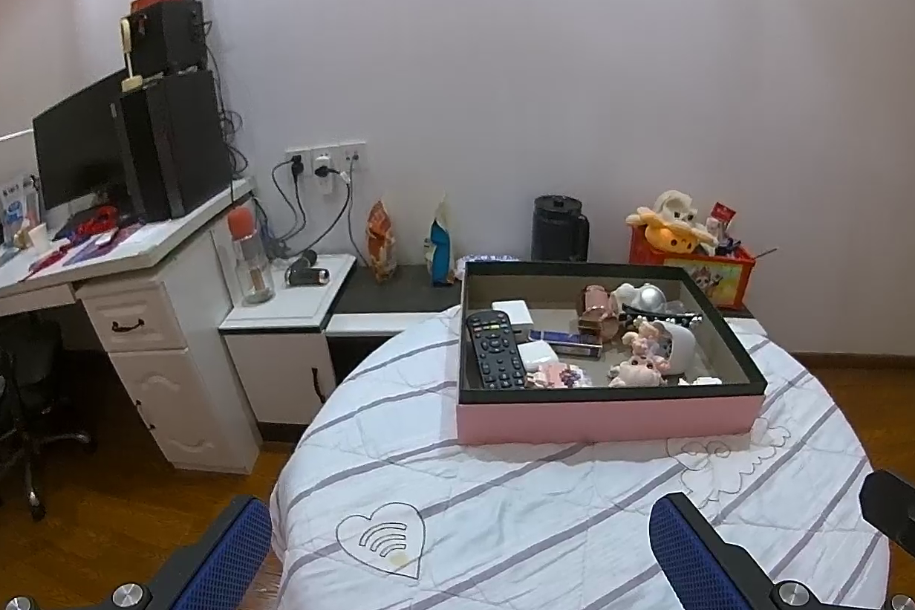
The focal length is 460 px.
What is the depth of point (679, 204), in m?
1.004
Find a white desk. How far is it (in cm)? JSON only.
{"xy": [119, 263], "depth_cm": 79.3}
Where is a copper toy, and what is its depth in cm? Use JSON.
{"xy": [598, 311], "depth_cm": 47.2}
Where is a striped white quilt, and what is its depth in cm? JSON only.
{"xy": [542, 582], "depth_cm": 27.8}
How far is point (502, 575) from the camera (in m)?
0.284
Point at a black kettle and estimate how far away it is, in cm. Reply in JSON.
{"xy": [561, 229], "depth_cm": 113.5}
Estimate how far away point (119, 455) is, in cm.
129.9
